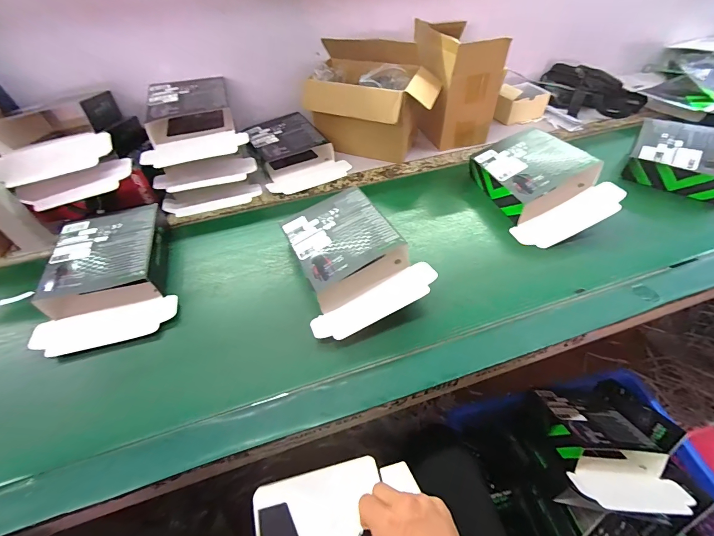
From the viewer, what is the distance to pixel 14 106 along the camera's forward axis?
0.718m

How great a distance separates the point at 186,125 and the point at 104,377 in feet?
1.877

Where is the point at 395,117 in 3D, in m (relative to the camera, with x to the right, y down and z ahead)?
(0.081, -0.314, 0.709)

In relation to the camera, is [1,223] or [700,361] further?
[700,361]

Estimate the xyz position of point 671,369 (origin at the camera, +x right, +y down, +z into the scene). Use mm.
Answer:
(1134, 364, 1220)

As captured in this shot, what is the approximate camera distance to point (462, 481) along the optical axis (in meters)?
0.583

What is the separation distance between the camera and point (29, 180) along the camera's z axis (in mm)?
582

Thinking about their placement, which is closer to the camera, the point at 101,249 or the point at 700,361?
the point at 101,249

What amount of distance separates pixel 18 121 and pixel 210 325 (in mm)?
545

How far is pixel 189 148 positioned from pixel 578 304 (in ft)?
2.558

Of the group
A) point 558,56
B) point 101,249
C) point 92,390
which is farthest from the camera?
point 558,56

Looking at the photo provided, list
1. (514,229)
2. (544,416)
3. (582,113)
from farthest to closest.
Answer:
(582,113)
(544,416)
(514,229)

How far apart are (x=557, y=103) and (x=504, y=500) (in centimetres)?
103.5

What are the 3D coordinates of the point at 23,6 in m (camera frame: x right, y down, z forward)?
(-0.668, -0.524, 0.679)

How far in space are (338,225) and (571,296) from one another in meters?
0.397

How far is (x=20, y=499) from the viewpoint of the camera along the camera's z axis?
37.9cm

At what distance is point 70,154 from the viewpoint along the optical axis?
0.608 meters

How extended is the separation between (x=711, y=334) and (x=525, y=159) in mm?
1241

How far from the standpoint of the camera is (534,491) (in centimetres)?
71.5

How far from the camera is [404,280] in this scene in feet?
1.731

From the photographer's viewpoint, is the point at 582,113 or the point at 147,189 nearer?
the point at 147,189

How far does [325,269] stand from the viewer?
522 millimetres

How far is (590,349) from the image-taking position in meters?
1.326
